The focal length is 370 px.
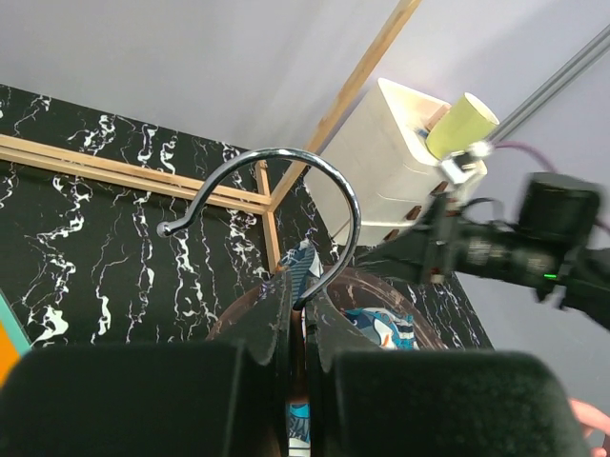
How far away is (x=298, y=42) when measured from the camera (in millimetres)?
653

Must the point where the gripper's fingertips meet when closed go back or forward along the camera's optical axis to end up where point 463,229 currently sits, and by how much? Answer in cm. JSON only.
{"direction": "forward", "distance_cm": 25.0}

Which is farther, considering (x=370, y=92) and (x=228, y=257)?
(x=370, y=92)

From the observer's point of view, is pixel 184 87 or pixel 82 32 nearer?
pixel 82 32

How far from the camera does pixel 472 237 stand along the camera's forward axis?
397 millimetres

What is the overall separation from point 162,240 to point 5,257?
7.65 inches

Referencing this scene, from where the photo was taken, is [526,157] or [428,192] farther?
[526,157]

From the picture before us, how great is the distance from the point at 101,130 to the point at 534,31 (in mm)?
868

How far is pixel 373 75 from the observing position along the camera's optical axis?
2.458 feet

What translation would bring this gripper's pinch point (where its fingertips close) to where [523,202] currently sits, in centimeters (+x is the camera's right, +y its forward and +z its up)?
(22.5, 22.8, 5.0)

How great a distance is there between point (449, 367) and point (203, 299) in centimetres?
55.4

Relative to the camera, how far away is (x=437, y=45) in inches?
28.72

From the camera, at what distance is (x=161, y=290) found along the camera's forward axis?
0.529m

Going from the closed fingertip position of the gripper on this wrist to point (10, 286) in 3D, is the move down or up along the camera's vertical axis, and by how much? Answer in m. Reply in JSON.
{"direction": "down", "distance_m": 0.045}

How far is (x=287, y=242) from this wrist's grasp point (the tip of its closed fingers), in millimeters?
572

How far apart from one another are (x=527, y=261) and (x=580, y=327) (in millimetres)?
557

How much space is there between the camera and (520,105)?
36.33 inches

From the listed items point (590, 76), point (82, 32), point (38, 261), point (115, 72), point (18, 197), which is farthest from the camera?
point (590, 76)

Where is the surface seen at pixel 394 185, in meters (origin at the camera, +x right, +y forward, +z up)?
(0.161, 0.682, 0.086)

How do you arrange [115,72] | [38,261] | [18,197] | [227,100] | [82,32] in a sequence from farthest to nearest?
[227,100] > [115,72] > [82,32] > [18,197] > [38,261]

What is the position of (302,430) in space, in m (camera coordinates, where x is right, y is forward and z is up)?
(-0.004, 0.413, -0.223)

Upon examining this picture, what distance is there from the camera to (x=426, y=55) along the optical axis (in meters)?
0.742

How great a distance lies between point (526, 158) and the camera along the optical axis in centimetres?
91.8

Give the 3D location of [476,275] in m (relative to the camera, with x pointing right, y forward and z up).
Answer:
(0.188, 0.408, -0.048)

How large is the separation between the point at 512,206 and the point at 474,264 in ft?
2.120

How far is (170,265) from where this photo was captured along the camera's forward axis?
22.04 inches

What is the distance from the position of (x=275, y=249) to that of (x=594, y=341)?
67.8 cm
